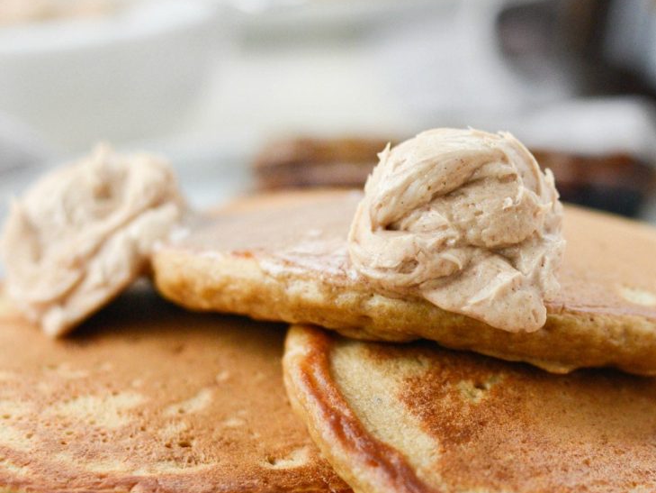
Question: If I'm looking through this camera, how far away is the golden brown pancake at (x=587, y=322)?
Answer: Roughly 15.5 inches.

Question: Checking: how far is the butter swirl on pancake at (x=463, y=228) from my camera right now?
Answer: Roughly 15.0 inches.

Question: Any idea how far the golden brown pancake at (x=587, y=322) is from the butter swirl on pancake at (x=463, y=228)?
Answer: Roughly 1.1 inches.

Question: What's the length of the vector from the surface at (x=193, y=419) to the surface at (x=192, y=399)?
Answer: Roughly 0.3 inches.

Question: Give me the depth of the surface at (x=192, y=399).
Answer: Roughly 16.1 inches.

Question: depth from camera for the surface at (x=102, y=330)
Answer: Roughly 17.1 inches.

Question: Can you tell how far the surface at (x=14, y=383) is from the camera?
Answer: Roughly 16.3 inches.

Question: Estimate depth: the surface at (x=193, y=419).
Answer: Roughly 15.8 inches.

